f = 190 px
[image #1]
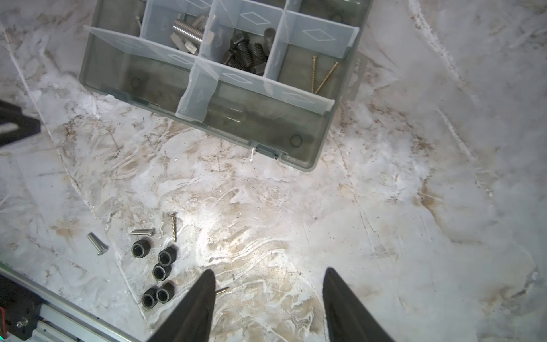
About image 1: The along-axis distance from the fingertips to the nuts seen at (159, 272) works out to 12cm.
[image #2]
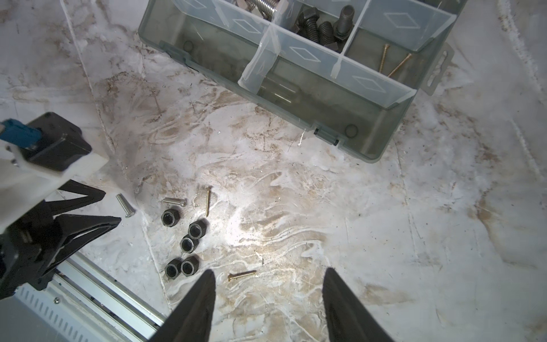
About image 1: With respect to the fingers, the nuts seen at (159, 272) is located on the left.
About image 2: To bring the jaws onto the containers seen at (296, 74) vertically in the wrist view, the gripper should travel 8cm up.
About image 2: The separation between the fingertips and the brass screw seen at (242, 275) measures 19cm.
